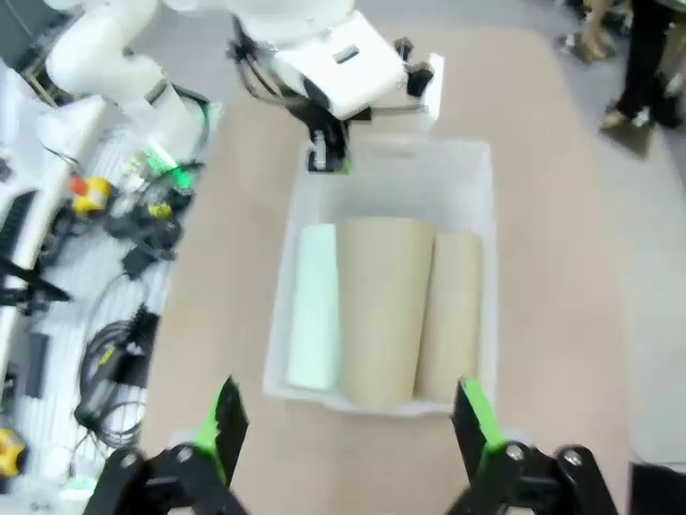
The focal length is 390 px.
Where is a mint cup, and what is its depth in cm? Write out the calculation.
Location: (317, 305)
Edge pixels: (312, 389), (317, 225)
Span in the image = √((317 − 312)² + (389 − 225)²) = 164 px
True span ≈ 15.6 cm
Depth = focal length × true span / span in the image = 390 × 15.6 / 164 = 37.1 cm
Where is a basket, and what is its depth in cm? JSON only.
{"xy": [489, 215], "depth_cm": 36.8}
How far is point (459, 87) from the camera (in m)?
0.552
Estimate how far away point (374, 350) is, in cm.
30.6
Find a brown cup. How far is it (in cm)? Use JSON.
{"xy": [386, 305], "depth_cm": 30.0}
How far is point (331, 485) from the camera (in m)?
0.371
